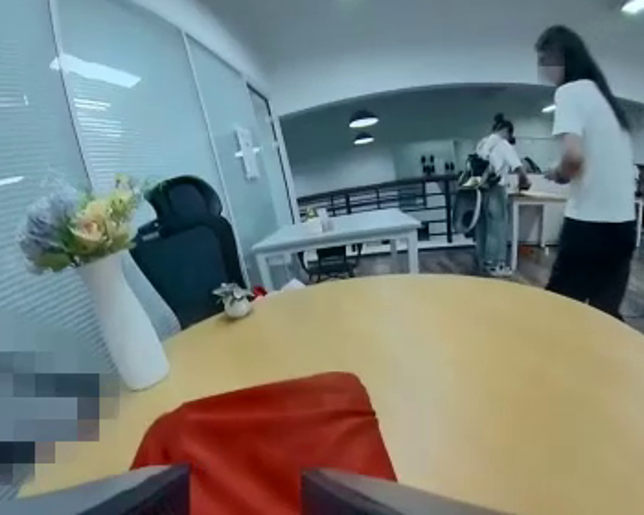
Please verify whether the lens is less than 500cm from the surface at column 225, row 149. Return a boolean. True
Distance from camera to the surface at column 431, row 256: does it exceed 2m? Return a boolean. True
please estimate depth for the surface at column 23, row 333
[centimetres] Roughly 47.7cm
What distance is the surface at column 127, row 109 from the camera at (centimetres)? Roughly 107.2cm
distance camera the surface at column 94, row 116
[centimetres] Roughly 87.4cm
